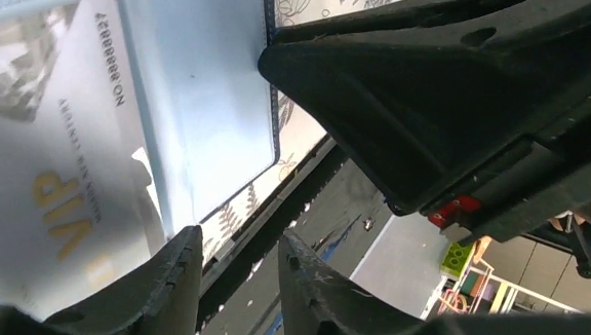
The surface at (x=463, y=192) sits 15.0 centimetres from the camera.
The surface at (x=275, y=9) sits 16.9 centimetres from the camera.
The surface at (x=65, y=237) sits 11.5 centimetres from the camera.
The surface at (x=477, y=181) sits 14.3 centimetres from the camera.
